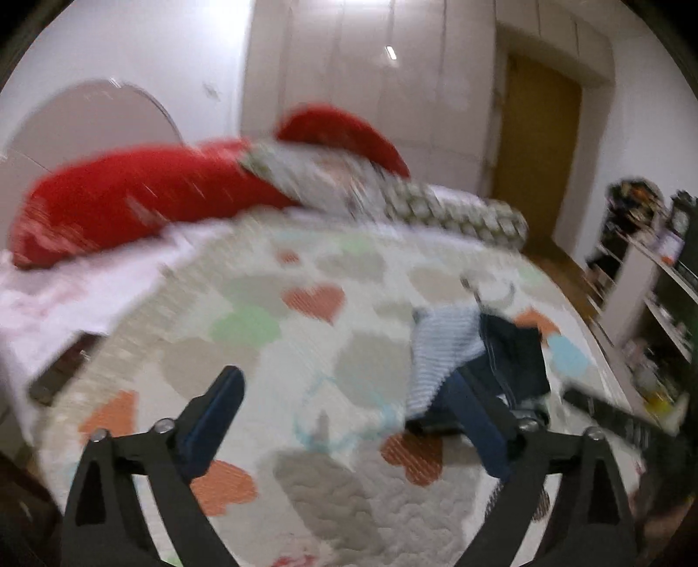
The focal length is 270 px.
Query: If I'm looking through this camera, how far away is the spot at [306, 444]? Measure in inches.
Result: 8.1 in
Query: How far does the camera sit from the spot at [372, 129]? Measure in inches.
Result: 31.0 in
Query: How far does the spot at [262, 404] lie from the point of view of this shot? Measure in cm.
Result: 23.7 cm
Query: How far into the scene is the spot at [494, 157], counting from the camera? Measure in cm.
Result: 212.4 cm
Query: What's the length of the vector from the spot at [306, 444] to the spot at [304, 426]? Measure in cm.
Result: 1.9 cm
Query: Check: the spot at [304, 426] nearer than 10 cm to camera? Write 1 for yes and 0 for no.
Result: 0
